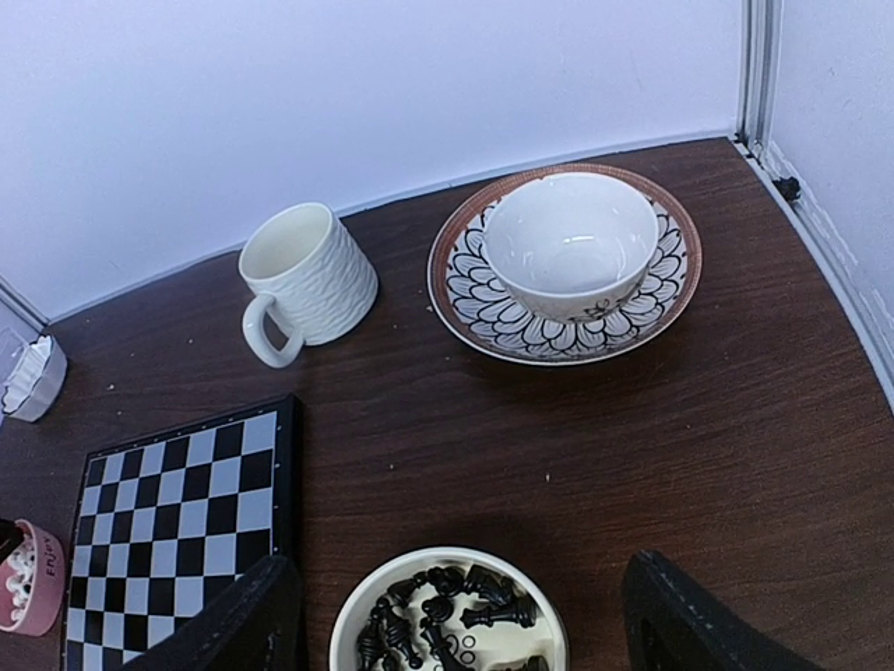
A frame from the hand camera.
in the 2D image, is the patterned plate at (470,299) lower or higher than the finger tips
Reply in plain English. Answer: In the 2D image, the patterned plate at (470,299) appears higher than the finger tips.
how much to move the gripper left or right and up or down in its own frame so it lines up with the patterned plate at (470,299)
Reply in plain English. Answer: The in-plane displacement from the gripper axis to the patterned plate at (470,299) amounts to 10 millimeters to the right and 36 millimeters down.
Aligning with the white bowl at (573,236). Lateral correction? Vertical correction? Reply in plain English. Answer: Slide 87 millimeters to the right and 15 millimeters up.
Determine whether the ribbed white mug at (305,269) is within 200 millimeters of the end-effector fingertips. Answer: no
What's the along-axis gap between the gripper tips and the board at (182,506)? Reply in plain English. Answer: It's 175 millimeters.
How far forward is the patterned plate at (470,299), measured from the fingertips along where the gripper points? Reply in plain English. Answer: Something like 281 millimeters.
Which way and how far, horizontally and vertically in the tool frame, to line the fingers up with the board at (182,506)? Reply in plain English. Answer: In the end effector's frame, pointing the fingers straight at the board at (182,506) calls for a shift of 221 millimeters to the left and 171 millimeters down.
